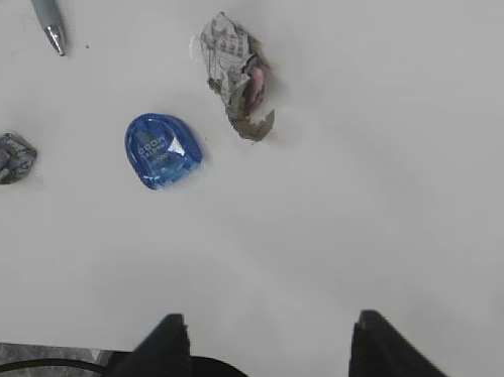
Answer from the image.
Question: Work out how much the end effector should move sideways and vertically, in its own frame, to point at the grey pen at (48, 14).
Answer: 4.7in to the left, then 2.5in up

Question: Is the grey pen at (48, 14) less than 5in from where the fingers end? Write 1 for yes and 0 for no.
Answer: 0

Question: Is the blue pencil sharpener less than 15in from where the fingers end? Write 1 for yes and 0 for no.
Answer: 1

